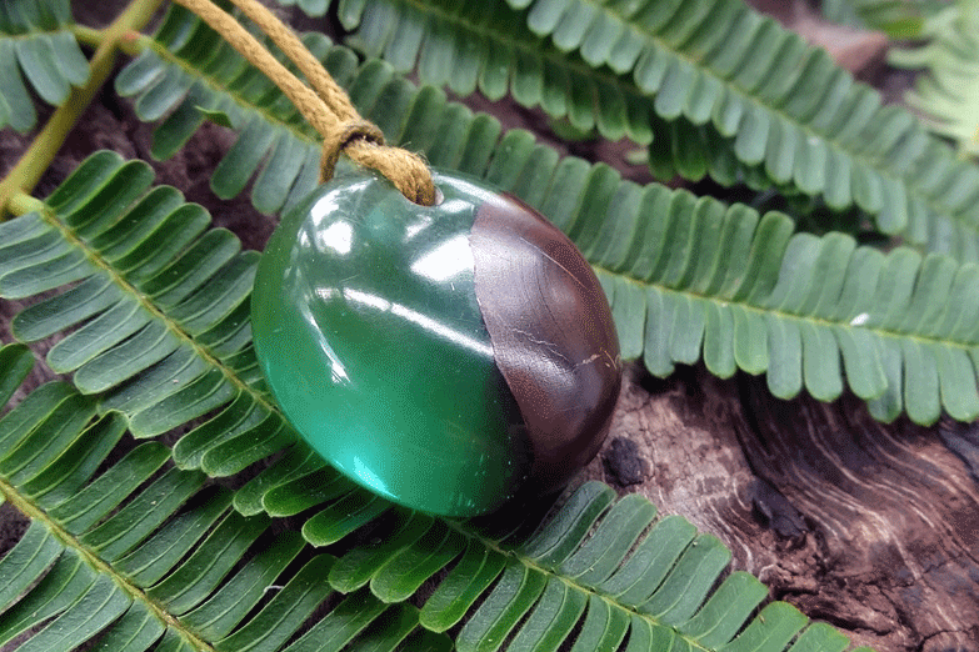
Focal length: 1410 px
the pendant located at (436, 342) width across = 2.9 centimeters.
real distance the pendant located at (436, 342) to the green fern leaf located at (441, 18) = 4.7 centimeters.
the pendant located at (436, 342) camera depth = 10.4 centimeters.
